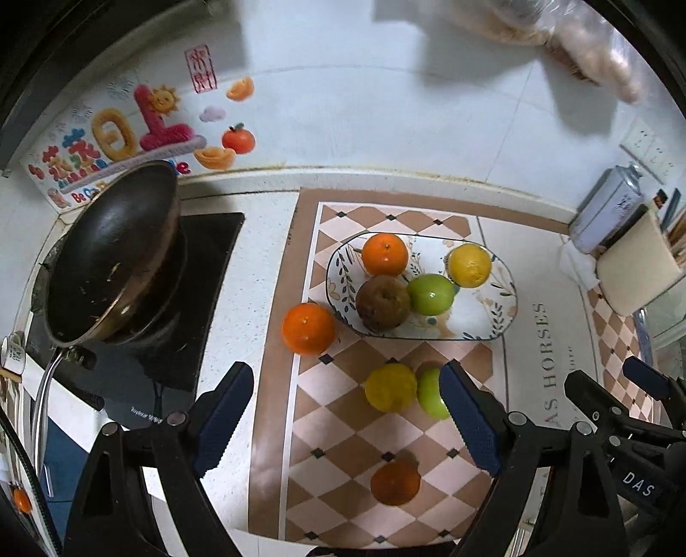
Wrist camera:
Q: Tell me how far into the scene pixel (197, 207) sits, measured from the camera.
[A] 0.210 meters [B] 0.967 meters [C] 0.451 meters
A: [C] 0.451 meters
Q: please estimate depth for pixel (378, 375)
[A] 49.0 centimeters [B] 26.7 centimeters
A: [B] 26.7 centimeters
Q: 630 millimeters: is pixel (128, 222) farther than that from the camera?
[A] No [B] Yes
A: [A] No
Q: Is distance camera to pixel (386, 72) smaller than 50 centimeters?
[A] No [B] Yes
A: [B] Yes
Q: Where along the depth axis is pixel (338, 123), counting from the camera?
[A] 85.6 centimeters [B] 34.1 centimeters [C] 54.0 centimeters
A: [B] 34.1 centimeters
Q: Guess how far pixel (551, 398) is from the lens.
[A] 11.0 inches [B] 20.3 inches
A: [A] 11.0 inches
